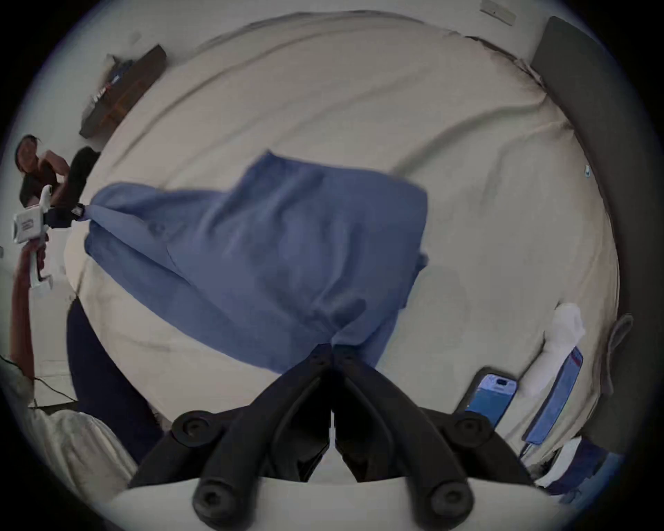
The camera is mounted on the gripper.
Estimate how far from the lens point [357, 255] is.
[1] 0.080 m
[2] 0.038 m
[3] 0.169 m
3
Straight-line distance, point [173, 250] to point [290, 210]?
[1] 0.160 m
[2] 0.308 m
[3] 1.140 m
[4] 0.592 m
1
What distance separates point [256, 160] from the camera?
[1] 0.776 m
[2] 0.397 m
[3] 0.204 m
3
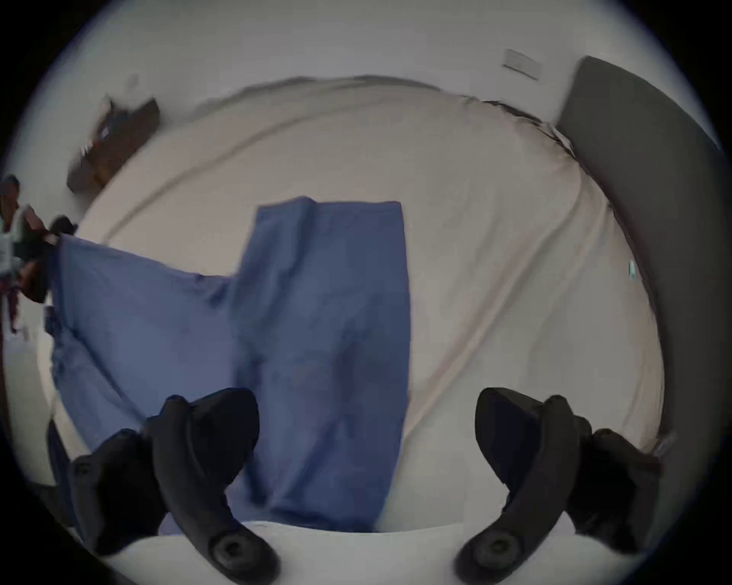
Estimate how far from the lens point [368, 323] is.
[1] 0.042 m
[2] 0.021 m
[3] 0.165 m
[4] 0.083 m
3
Straight-line distance, point [201, 293] to point [368, 323]?
[1] 0.162 m
[2] 0.258 m
1
What distance separates point [468, 435] from the camera?
[1] 0.134 m
[2] 0.063 m
1
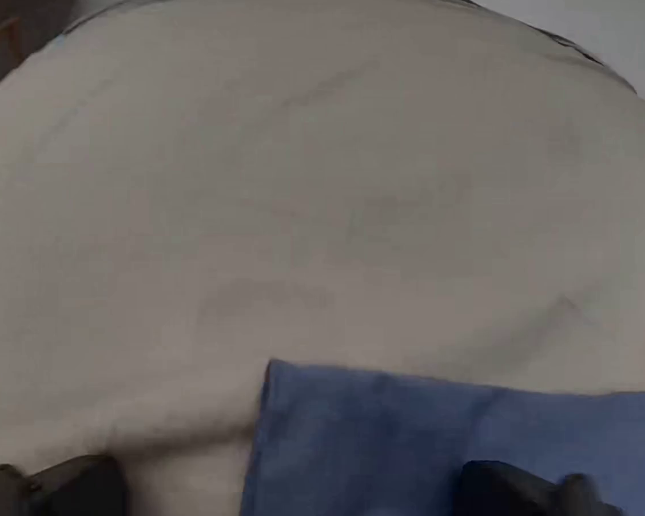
Estimate how far from the lens point [291, 262] is.
[1] 0.116 m
[2] 0.233 m
[3] 0.082 m
[4] 0.165 m
1
Straight-line distance, point [40, 203] to point [291, 262]?
[1] 0.042 m
[2] 0.098 m
[3] 0.064 m
[4] 0.149 m
4
What distance separates point [171, 247] from the camera?
[1] 0.063 m
[2] 0.118 m
[3] 0.033 m
2
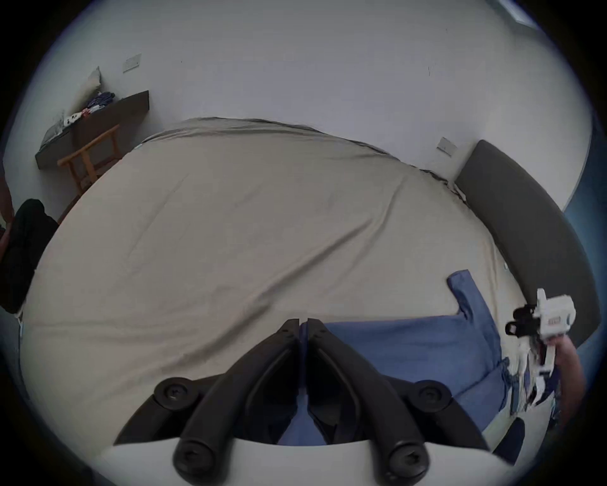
Estimate how far from the lens point [284, 98] is.
[1] 0.470 m
[2] 0.293 m
[3] 0.755 m
[4] 1.214 m
3
Straight-line distance, point [154, 247] to point [175, 225]?
[1] 0.037 m
[2] 0.113 m
[3] 0.064 m
[4] 0.021 m
3
What distance separates point [175, 225] from the camera?
[1] 0.295 m
[2] 0.141 m
1
